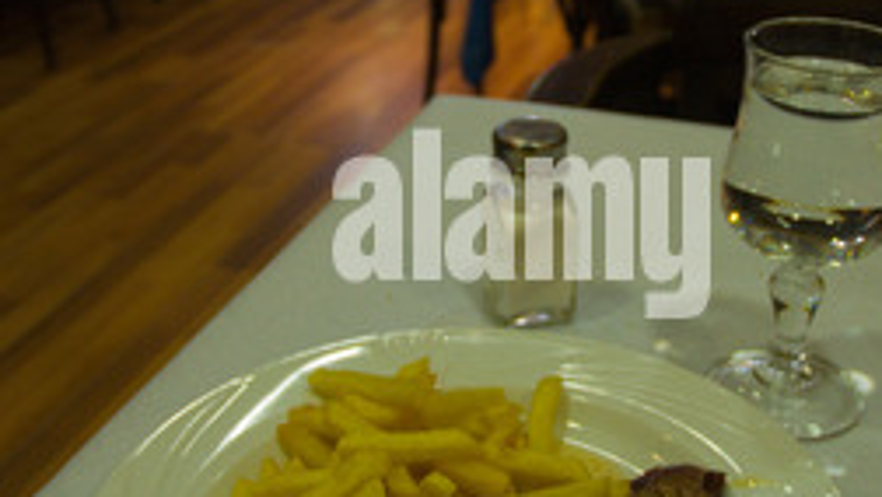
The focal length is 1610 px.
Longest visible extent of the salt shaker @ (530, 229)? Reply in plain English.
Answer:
Taking its longest dimension, the salt shaker @ (530, 229) measures about 86 mm.
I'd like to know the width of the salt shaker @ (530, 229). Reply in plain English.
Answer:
The width across the salt shaker @ (530, 229) works out to 32 mm.
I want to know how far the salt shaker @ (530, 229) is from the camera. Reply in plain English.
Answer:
Looking through the camera, the salt shaker @ (530, 229) is about 663 mm away.
